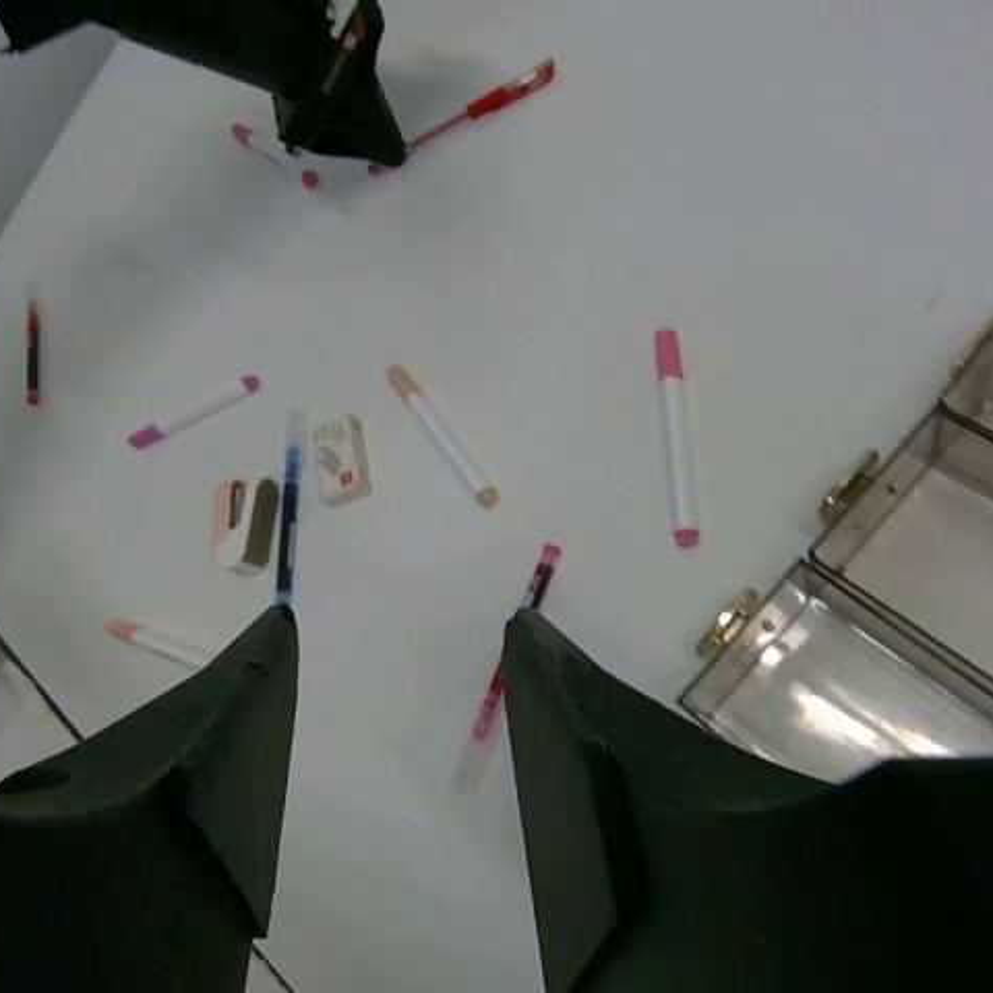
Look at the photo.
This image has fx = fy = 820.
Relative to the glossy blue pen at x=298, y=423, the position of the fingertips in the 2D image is lower.
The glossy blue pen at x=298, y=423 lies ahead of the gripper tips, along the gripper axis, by 0.33 meters.
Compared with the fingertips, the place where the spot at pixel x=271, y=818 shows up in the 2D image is lower.
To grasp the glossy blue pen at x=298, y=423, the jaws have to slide left.
